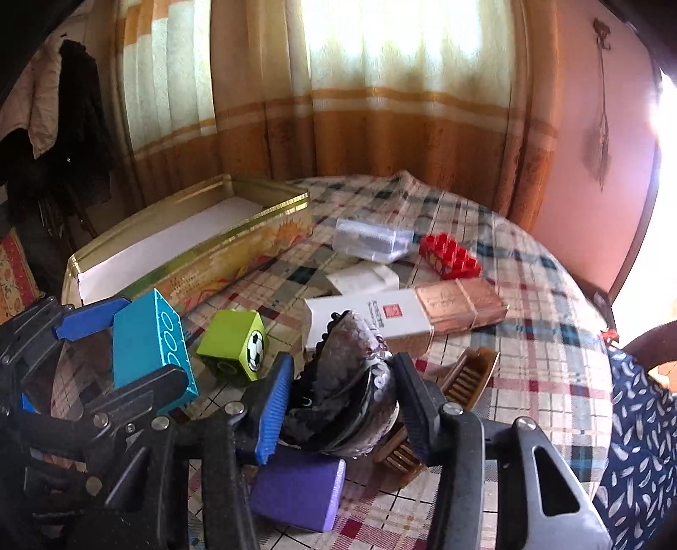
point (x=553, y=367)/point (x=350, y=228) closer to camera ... point (x=553, y=367)
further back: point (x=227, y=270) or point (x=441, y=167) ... point (x=441, y=167)
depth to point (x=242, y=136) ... 25.2 inches
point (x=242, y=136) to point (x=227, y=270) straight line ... 25.4 inches
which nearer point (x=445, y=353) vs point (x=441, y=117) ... point (x=445, y=353)
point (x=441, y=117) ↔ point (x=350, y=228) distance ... 19.3 inches
